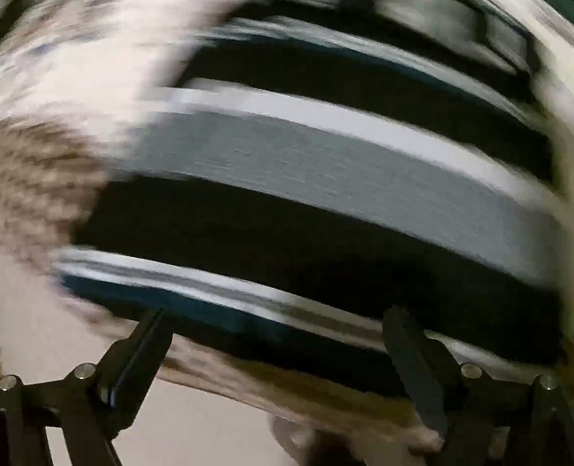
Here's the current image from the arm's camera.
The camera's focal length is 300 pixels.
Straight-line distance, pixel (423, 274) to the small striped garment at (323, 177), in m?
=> 0.110 m.
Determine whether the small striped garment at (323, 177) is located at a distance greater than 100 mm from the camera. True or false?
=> True.
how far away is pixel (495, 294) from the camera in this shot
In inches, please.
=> 8.2 in.
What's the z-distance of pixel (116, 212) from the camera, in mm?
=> 232 mm.
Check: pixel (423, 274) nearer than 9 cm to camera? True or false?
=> False.
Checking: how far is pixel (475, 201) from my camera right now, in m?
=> 0.230 m.
